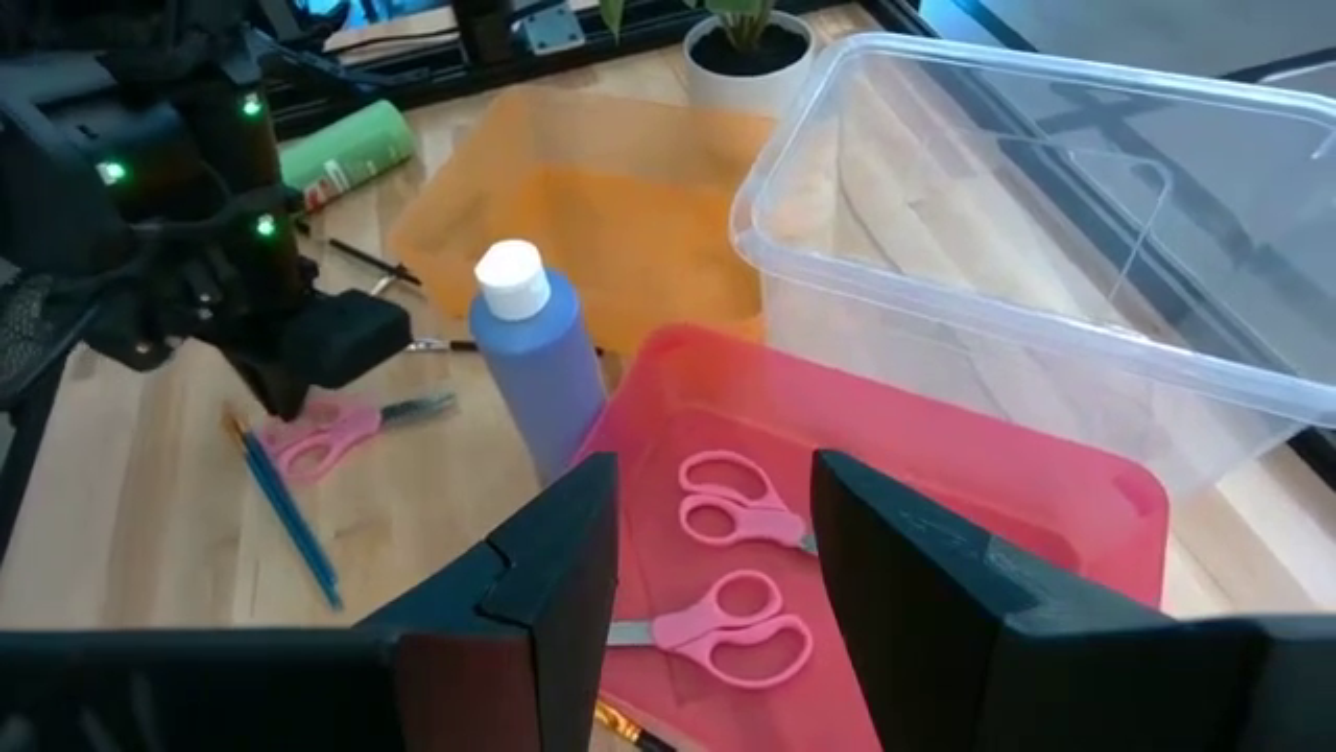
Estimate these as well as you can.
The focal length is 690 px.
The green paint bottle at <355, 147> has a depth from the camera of 21.8 in.
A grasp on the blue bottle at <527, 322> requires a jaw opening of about 1.8 in.
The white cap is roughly 1.1 in across.
